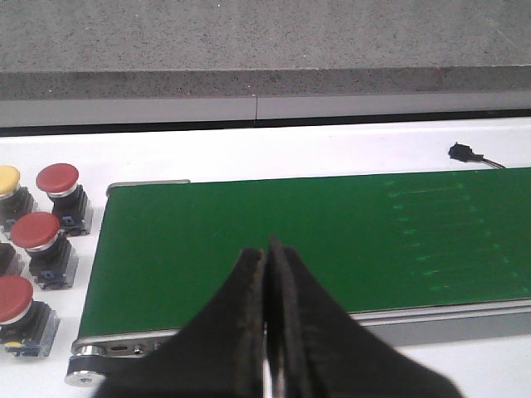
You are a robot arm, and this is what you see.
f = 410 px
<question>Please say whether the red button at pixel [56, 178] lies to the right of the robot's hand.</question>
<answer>No.</answer>
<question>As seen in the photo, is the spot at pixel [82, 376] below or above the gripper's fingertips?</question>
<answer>Below.</answer>
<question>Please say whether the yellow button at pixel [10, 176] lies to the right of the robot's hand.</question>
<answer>No.</answer>
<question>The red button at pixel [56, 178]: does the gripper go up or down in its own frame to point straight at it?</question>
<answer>Down.</answer>
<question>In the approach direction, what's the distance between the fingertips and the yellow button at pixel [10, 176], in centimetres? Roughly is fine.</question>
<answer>Around 28 centimetres.</answer>
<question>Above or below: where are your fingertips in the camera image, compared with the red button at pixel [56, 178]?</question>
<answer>Below.</answer>
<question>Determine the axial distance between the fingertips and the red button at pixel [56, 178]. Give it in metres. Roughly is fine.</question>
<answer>Around 0.28 metres.</answer>
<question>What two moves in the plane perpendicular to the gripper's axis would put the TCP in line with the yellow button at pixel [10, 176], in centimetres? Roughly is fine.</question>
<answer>Left: 24 centimetres and down: 6 centimetres.</answer>
